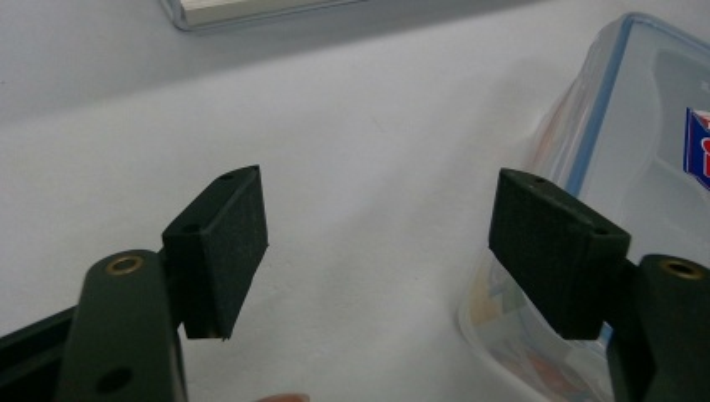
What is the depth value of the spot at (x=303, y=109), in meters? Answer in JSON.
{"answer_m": 0.199}

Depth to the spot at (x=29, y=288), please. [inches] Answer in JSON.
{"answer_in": 5.1}

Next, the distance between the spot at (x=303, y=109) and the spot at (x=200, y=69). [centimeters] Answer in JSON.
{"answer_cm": 6.1}

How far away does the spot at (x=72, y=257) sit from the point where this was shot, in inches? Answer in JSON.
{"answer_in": 5.4}

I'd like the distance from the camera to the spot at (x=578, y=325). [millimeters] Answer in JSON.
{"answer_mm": 78}

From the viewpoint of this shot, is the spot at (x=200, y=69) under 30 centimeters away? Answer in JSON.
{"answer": true}

